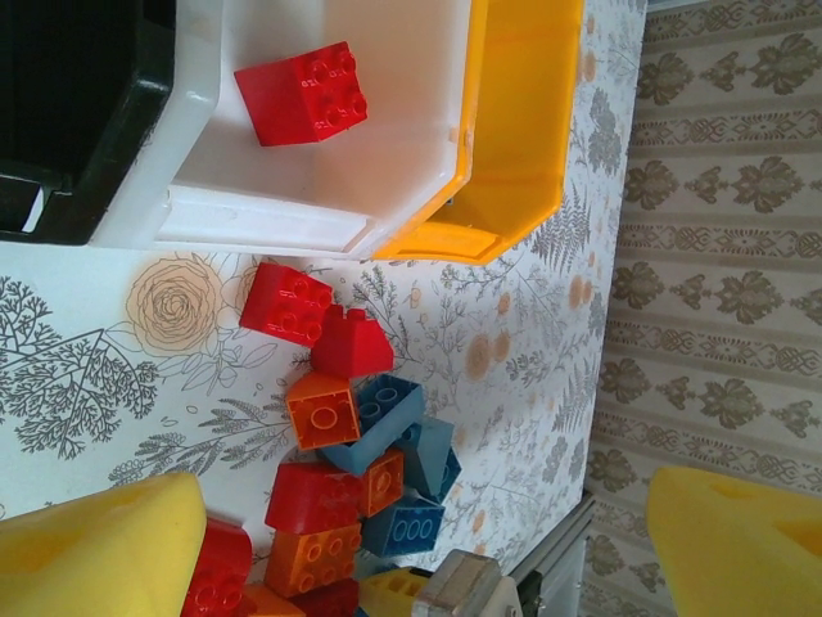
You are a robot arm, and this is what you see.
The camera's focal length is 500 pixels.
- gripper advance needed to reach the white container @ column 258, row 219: 10.9 centimeters
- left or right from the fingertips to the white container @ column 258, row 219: Left
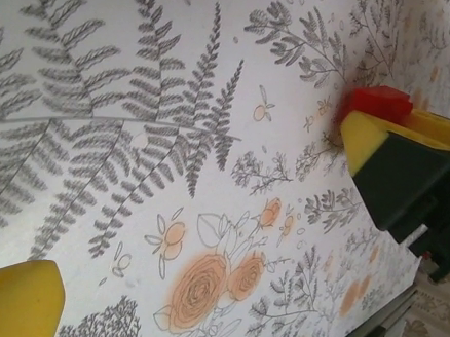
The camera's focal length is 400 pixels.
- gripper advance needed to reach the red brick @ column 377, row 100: 16.3 centimeters
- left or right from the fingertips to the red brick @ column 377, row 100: Right
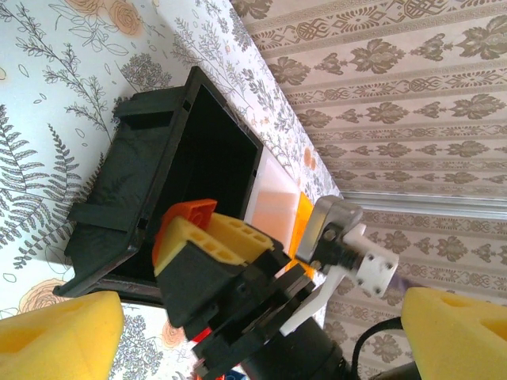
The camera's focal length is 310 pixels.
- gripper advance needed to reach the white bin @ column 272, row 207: 30.0 centimeters
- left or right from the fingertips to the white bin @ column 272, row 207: Right
